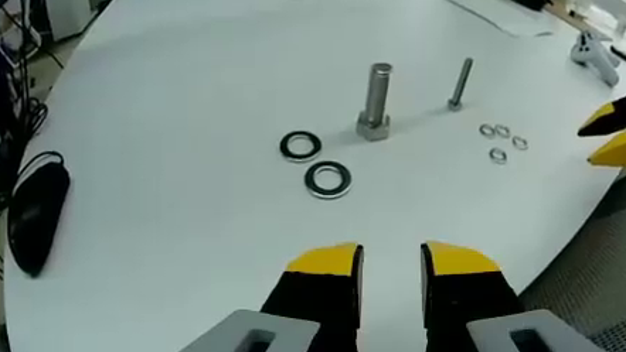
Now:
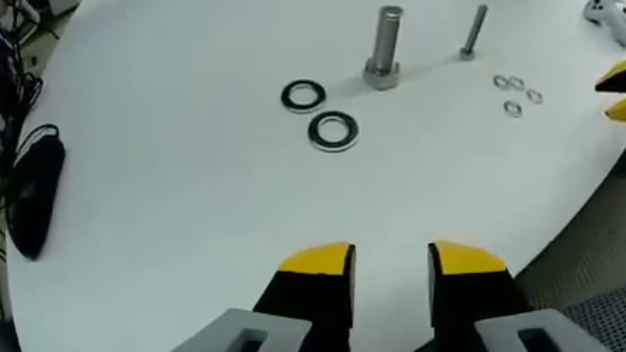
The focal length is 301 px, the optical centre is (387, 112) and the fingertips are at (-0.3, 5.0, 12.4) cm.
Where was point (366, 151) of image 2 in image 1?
[359, 198]
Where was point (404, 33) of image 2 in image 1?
[393, 88]
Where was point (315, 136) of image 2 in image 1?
[311, 184]
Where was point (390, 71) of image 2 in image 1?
[381, 123]
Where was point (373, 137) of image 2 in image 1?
[365, 185]
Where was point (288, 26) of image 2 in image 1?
[285, 77]
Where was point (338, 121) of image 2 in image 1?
[333, 170]
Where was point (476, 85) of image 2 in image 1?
[463, 134]
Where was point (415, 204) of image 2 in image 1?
[406, 244]
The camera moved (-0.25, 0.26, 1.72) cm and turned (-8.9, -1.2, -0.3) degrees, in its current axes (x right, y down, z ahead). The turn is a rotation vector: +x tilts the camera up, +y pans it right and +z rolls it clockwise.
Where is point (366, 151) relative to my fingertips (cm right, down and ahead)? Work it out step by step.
Match in image 1: (359, 198)
Lens distortion: small
Corrected for the turn = (359, 198) rotated by (8.9, 1.2, 0.3) degrees = (366, 149)
Parallax in y = 149 − 151 = -2 px, too small to triangulate
Estimated depth ≈ 20.8 cm
Right of the camera = (x − centre x) × depth ÷ focal length = (366 − 387) × 20.8 ÷ 301 = -1.5 cm
Down from the camera = (y − centre y) × depth ÷ focal length = (151 − 112) × 20.8 ÷ 301 = 2.7 cm
From the fingertips = (right, down, depth) − fingertips = (-1.5, 2.7, 20.8) − (-0.3, 5.0, 12.4) = (-1.2, -2.3, 8.4) cm
Between the fingers? no
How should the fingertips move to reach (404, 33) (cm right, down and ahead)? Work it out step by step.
Match in image 1: (393, 88)
Lens distortion: small
Corrected for the turn = (393, 88) rotated by (8.9, 1.2, 0.3) degrees = (400, 40)
Parallax in y = 40 − 33 = 7 px, too small to triangulate
Estimated depth ≈ 32.2 cm
Right of the camera ≈ 1.8 cm
Down from the camera ≈ -8.7 cm
From the fingertips = (right, down, depth) − fingertips = (1.8, -8.7, 32.2) − (-0.3, 5.0, 12.4) = (2.1, -13.7, 19.8) cm
Between the fingers? no
